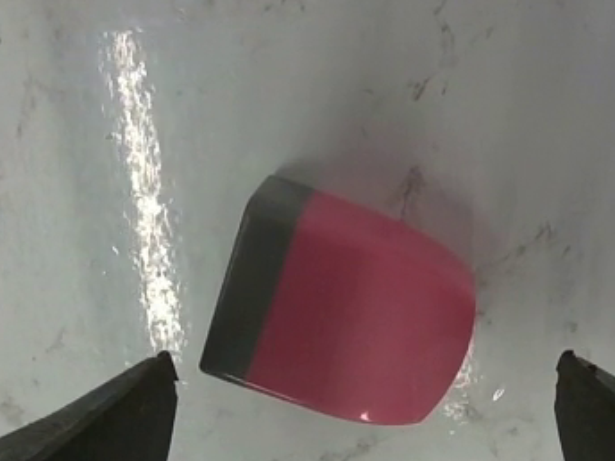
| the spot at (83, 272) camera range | 17.3 cm |
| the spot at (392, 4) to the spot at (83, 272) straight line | 9.5 cm |
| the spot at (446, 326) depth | 14.1 cm |
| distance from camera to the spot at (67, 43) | 15.4 cm |
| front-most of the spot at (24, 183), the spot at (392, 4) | the spot at (392, 4) |
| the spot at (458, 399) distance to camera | 16.8 cm |
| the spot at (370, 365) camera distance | 14.7 cm |
